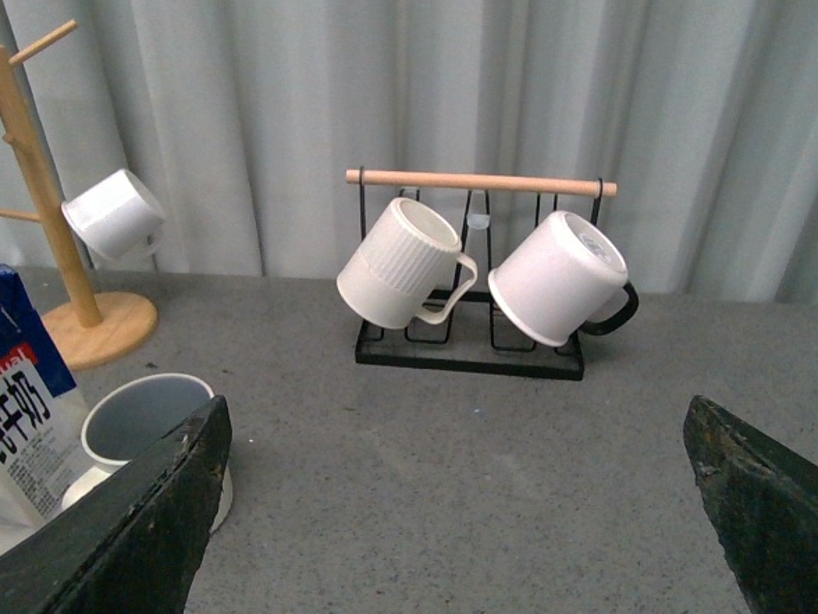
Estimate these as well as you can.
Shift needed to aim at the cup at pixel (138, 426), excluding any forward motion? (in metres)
0.194 to the left; 0.209 down
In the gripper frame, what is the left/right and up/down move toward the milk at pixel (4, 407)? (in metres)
0.229 to the left; 0.141 down
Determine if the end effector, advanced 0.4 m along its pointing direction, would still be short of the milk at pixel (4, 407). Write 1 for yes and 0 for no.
0
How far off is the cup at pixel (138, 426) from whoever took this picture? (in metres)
0.387
